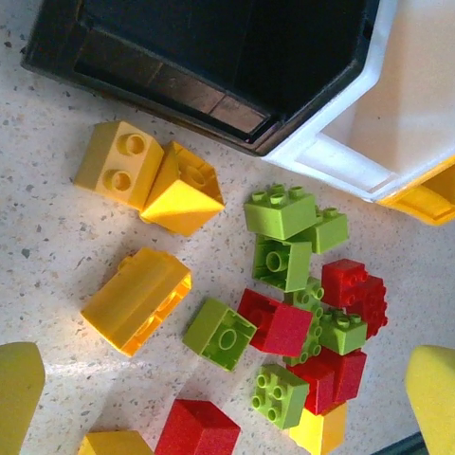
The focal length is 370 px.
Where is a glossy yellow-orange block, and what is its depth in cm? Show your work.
Pixel: (152, 282)
Endpoints: (103, 336), (173, 256)
Size in pixels = √((173 - 103)² + (336 - 256)²) = 106 px
Real size ≈ 4.7 cm
Distance from the camera = focal length × real size / size in pixels = 370 × 4.7 / 106 = 16.4 cm
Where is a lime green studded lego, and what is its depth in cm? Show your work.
Pixel: (280, 395)
Endpoints: (271, 420), (287, 371)
Size in pixels = √((287 - 271)² + (420 - 371)²) = 52 px
Real size ≈ 3.5 cm
Distance from the camera = focal length × real size / size in pixels = 370 × 3.5 / 52 = 24.9 cm
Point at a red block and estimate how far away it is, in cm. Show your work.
Pixel: (197, 428)
Endpoints: (164, 427), (238, 427)
Size in pixels = 238 - 164 = 74 px
Real size ≈ 4.5 cm
Distance from the camera = focal length × real size / size in pixels = 370 × 4.5 / 74 = 22.5 cm
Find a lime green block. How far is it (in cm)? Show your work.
Pixel: (278, 213)
Endpoints: (245, 212), (315, 212)
Size in pixels = 315 - 245 = 70 px
Real size ≈ 4.3 cm
Distance from the camera = focal length × real size / size in pixels = 370 × 4.3 / 70 = 22.7 cm
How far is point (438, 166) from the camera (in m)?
0.24
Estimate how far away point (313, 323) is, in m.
0.29
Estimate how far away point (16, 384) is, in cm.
8.3
